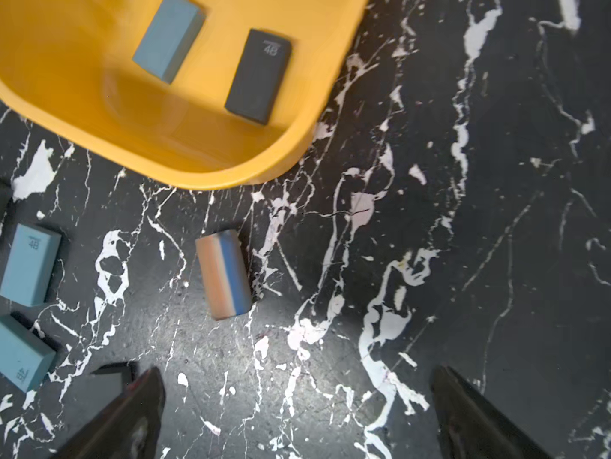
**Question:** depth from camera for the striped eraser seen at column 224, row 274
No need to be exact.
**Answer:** Around 6 in.

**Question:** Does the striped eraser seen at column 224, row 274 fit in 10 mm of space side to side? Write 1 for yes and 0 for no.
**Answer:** 0

